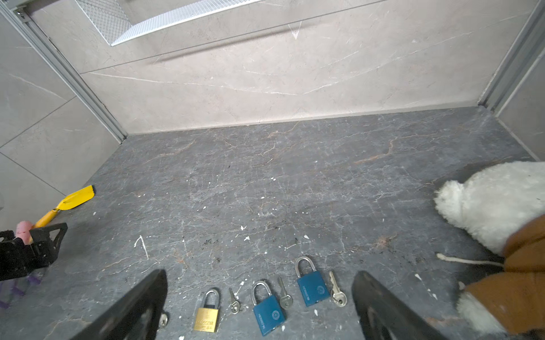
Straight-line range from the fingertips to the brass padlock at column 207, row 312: 267 millimetres.
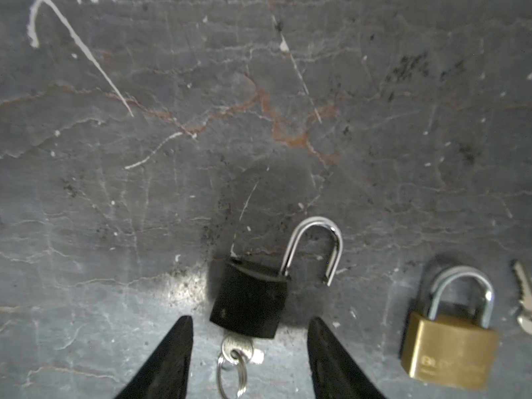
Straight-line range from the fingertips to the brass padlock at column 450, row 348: 92 millimetres.
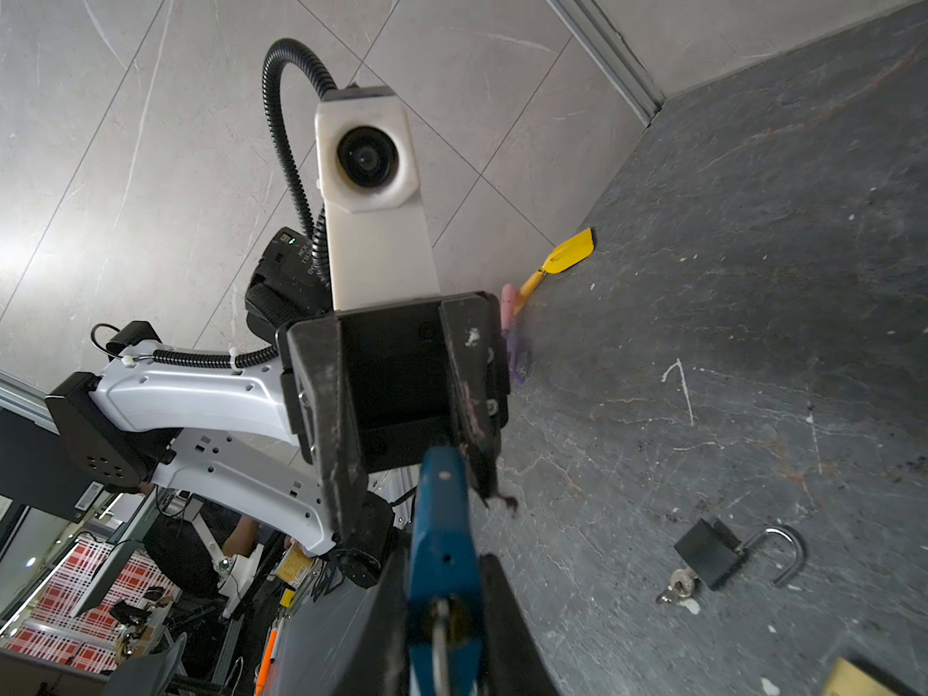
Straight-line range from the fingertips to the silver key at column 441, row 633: 29 millimetres.
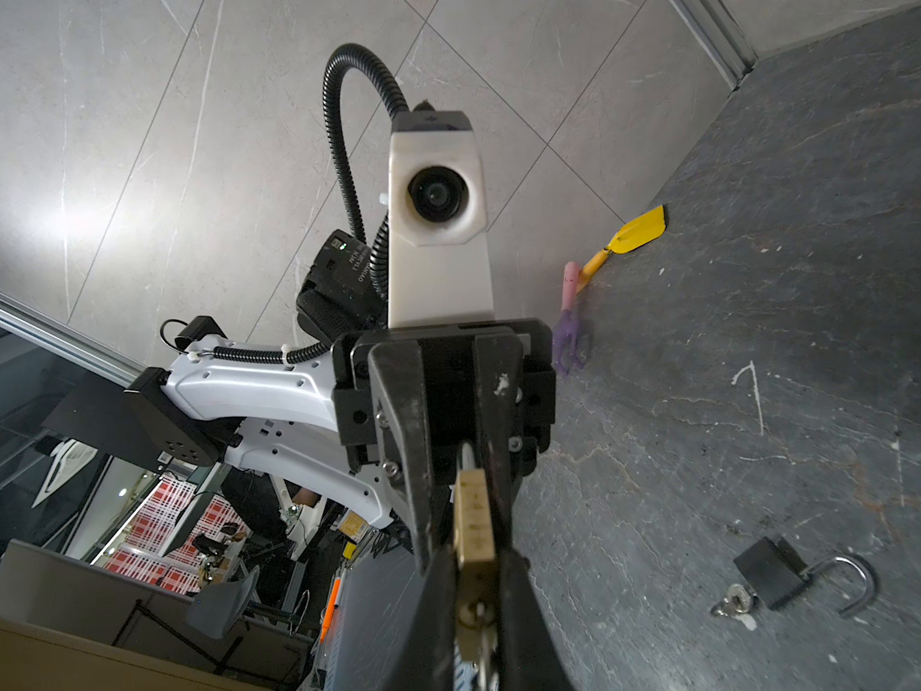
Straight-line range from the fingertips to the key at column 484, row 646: 17 millimetres.
